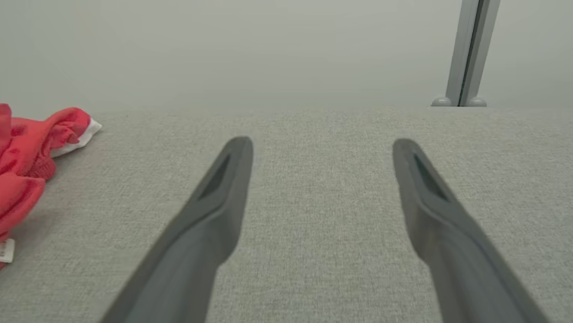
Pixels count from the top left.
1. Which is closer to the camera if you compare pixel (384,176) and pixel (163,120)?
Looking at pixel (384,176) and pixel (163,120), the camera sits closer to pixel (384,176).
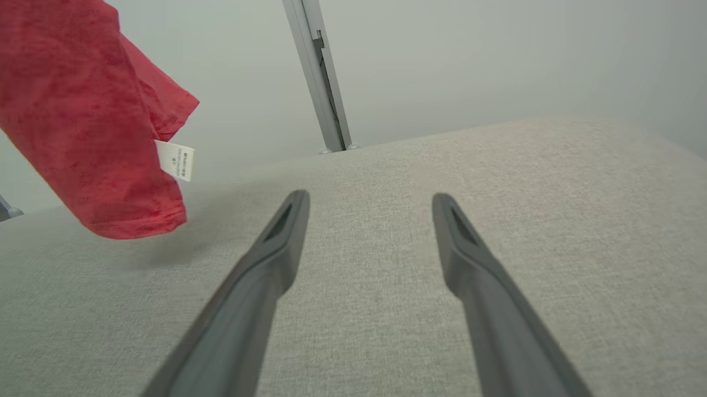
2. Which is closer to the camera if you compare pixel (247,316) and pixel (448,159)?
Looking at pixel (247,316) and pixel (448,159), the camera sits closer to pixel (247,316).
